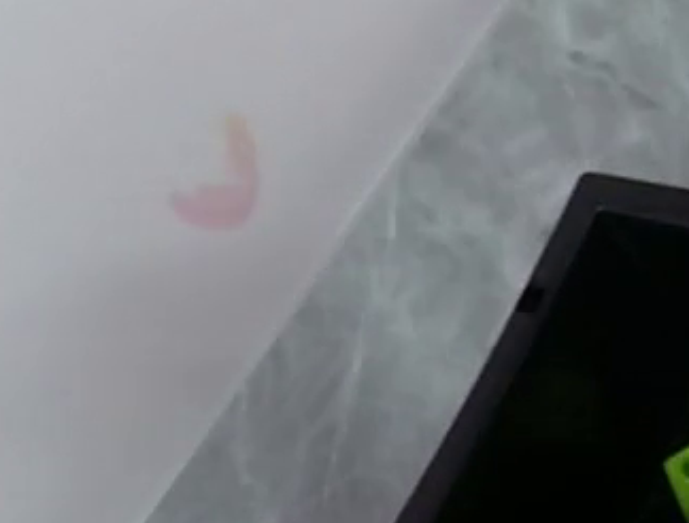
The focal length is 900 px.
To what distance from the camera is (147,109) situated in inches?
16.41

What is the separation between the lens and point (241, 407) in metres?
0.39

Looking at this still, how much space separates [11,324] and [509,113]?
25.1cm

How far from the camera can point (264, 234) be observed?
18.28 inches

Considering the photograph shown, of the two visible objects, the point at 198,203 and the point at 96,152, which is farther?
the point at 198,203

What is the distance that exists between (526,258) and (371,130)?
179 mm

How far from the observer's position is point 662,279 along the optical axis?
0.682 ft

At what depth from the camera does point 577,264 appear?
0.647 ft

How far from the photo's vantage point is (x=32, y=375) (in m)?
0.43

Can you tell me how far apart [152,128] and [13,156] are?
0.222ft

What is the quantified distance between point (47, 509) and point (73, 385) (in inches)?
2.91

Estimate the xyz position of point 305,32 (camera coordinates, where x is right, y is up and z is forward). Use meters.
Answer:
(-0.018, 0.115, 0.443)

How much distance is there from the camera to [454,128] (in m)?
0.39

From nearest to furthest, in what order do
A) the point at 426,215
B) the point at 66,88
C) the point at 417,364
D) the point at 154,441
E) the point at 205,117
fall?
the point at 417,364 < the point at 426,215 < the point at 66,88 < the point at 205,117 < the point at 154,441

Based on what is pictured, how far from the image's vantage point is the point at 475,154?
0.37 m

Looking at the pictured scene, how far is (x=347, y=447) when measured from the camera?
33.0 cm

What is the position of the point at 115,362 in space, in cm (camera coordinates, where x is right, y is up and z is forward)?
(-11.6, -5.1, 44.6)

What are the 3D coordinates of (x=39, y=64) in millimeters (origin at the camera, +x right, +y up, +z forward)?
(-136, 92, 386)

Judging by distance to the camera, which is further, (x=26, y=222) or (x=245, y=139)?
(x=245, y=139)

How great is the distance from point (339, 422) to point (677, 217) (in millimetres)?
187

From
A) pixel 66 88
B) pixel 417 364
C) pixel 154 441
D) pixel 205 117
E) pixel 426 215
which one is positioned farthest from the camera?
pixel 154 441

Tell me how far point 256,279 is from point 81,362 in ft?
0.33
